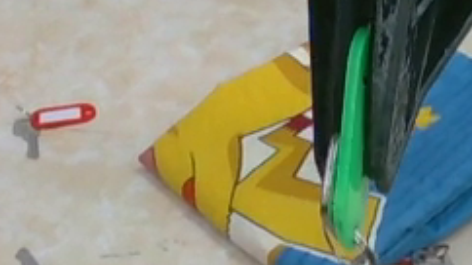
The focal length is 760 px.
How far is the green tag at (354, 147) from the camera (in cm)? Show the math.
Actual span: about 4.5 cm
Edges: (342, 245), (369, 29)
Span in pixels = sqrt((369 - 342)^2 + (245 - 29)^2) = 218 px
Distance from the camera = focal length * actual span / span in pixels = 760 * 4.5 / 218 = 15.7 cm
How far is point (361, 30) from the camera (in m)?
0.159
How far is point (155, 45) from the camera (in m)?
0.652
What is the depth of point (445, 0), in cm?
18.6
